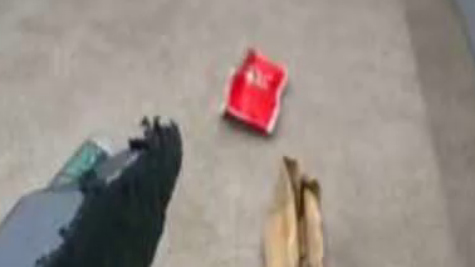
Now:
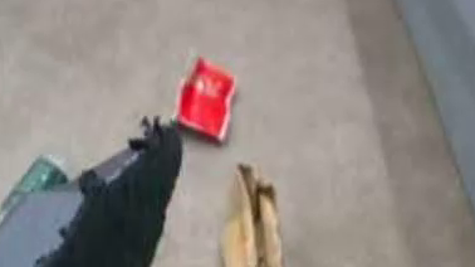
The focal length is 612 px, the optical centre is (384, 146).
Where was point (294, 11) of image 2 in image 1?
[350, 7]
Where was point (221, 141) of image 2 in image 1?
[269, 133]
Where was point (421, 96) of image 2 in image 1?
out of view
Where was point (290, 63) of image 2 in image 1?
[344, 58]
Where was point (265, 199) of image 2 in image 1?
[310, 195]
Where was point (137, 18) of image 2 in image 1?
[194, 8]
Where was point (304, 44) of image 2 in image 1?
[358, 40]
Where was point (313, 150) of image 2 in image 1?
[363, 147]
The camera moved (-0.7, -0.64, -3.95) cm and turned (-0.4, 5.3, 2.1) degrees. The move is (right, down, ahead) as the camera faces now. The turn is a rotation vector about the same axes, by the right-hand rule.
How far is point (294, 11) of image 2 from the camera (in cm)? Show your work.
Same point in image 1: (350, 7)
Lens distortion: small, but non-square pixels can throw off triangulation
Estimated depth: about 137.0 cm
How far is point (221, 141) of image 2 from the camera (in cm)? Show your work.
Same point in image 1: (269, 133)
Lens distortion: small
Without the rotation = (269, 133) rotated by (0.4, -5.3, -2.1) degrees = (209, 134)
Parallax in x = 209 - 221 = -12 px
Pixels from centre = 209 - 384 = -175 px
Depth = (focal length * move right - pixels from centre * move ahead) / parallax = (612 * (-0.7) - (-175) * (-3.95)) / (-12) = (-428.4 - 691.25) / (-12) = -1119.65 / (-12) = 93.3 cm
